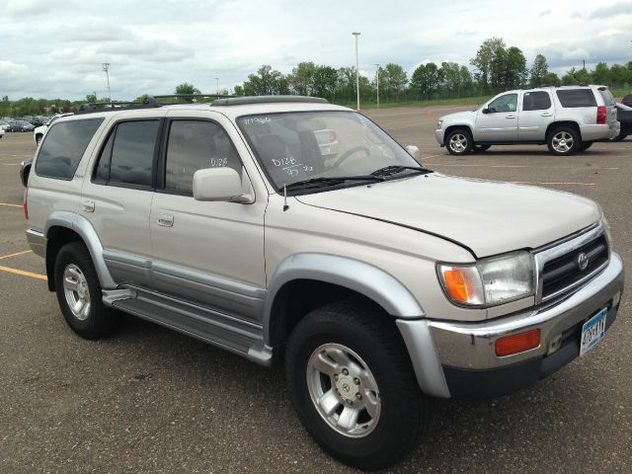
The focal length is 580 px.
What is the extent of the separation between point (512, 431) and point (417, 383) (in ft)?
2.91

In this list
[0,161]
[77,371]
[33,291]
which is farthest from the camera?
[0,161]

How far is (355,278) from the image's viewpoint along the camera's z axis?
2.59 m

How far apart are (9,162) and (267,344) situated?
23275 mm

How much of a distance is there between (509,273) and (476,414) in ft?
3.84

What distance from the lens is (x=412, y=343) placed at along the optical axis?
2441 millimetres

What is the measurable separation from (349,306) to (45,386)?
237 cm

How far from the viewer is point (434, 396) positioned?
8.29 ft

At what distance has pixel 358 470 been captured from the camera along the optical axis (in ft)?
9.21

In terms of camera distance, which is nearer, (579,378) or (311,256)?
(311,256)

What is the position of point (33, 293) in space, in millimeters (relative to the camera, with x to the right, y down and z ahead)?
(-2939, 590, 5977)

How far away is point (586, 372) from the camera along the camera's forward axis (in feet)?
12.0

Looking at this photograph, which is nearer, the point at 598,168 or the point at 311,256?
the point at 311,256

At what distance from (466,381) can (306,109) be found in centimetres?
218

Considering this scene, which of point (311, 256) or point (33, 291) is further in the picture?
point (33, 291)

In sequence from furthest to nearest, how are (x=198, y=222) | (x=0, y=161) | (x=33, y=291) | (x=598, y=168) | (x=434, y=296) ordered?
(x=0, y=161) → (x=598, y=168) → (x=33, y=291) → (x=198, y=222) → (x=434, y=296)

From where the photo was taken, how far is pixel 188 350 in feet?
14.4

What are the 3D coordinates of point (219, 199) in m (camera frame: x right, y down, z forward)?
(-0.51, -0.20, 3.05)

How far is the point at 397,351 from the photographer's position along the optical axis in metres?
2.56

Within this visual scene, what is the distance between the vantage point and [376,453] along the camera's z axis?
106 inches

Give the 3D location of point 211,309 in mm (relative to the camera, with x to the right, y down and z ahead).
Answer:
(-630, 439, 3477)

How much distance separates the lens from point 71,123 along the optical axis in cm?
479

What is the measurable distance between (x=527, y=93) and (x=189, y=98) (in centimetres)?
1344
